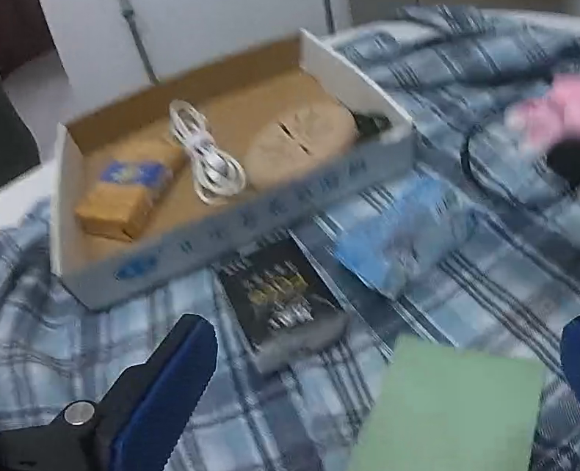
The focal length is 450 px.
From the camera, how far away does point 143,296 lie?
27.5 cm

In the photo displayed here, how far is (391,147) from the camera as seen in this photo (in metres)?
0.275

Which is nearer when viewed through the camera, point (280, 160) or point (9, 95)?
point (280, 160)

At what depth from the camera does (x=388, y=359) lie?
0.209 m

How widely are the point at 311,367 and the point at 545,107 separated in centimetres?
15.5

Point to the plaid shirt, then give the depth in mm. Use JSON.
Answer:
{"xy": [23, 358], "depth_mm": 230}

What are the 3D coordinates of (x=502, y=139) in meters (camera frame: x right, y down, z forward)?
(0.157, -0.071, 0.304)

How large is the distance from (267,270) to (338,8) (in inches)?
55.75

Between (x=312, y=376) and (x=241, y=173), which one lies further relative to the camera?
(x=241, y=173)

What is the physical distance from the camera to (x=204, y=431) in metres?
0.204

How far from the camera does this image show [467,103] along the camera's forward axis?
342 millimetres

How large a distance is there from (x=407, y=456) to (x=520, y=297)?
4.20 inches

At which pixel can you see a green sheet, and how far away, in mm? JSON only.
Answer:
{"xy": [448, 446], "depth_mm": 162}

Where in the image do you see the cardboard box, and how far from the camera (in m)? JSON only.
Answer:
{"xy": [243, 226], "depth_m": 0.271}

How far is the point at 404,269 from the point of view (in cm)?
22.0

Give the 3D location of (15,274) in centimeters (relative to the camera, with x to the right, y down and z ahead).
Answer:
(-19.3, 3.1, 27.2)

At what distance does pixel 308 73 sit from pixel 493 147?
20.0 cm

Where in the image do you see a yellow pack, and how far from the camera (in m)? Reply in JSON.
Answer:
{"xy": [125, 196], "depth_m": 0.307}

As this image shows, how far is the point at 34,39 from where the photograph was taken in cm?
310.6

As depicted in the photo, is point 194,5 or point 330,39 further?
point 194,5

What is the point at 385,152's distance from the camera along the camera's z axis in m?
0.277

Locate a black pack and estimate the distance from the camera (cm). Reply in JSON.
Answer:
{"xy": [280, 292], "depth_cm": 22.4}

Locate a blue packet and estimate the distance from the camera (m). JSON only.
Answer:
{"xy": [397, 233], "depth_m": 0.222}
